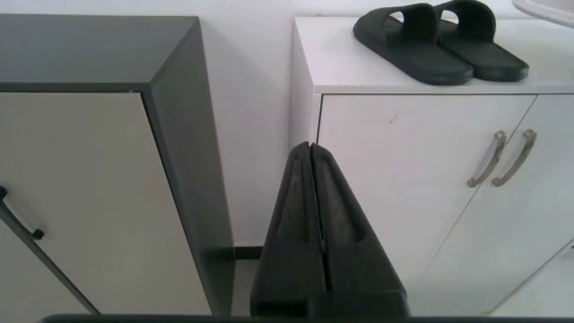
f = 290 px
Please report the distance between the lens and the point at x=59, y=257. 420 millimetres.
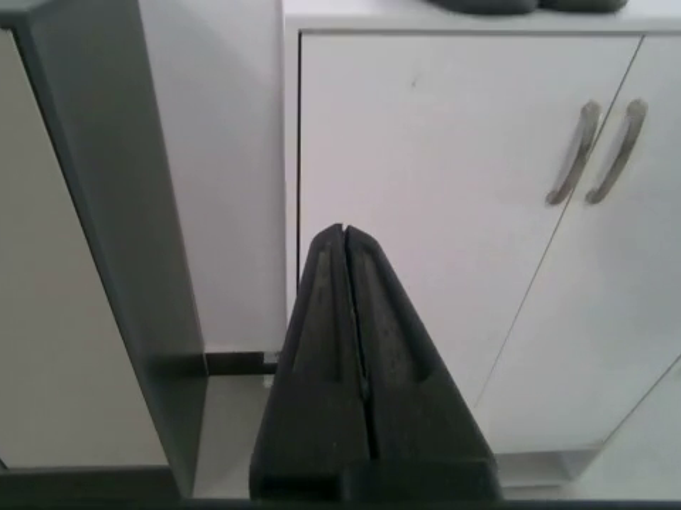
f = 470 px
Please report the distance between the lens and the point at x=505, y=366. 563 millimetres.
